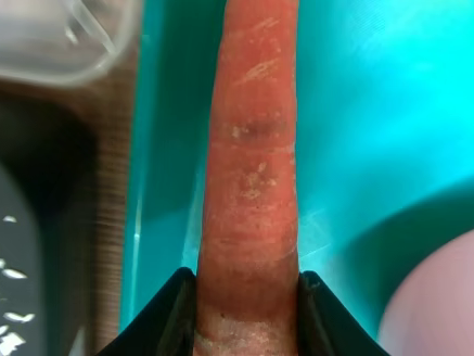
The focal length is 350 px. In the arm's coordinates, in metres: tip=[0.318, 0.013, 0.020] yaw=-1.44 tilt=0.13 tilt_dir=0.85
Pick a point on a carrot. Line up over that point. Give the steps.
Carrot: pixel (247, 263)
Spot straight below the gripper: (243, 286)
Offset right in the picture ~ 0.002 m
Offset up in the picture ~ 0.017 m
Picture right, in the arm's axes = (cos(yaw), sin(yaw)) = (cos(-1.44), sin(-1.44)) = (0.130, -0.991)
Picture up, in the arm's axes = (-sin(yaw), cos(yaw)) = (0.991, 0.130)
Move = offset right * picture right + offset up * picture up = 0.002 * (0.130, -0.991) + 0.017 * (0.991, 0.130) = (0.017, 0.000) m
New position = tip + move = (0.318, 0.013) + (0.017, 0.000) = (0.335, 0.013) m
Distance to move = sqrt(0.017**2 + 0.000**2) = 0.017 m
Lined up before moving (within 0.02 m)? 0.017 < 0.02, so yes
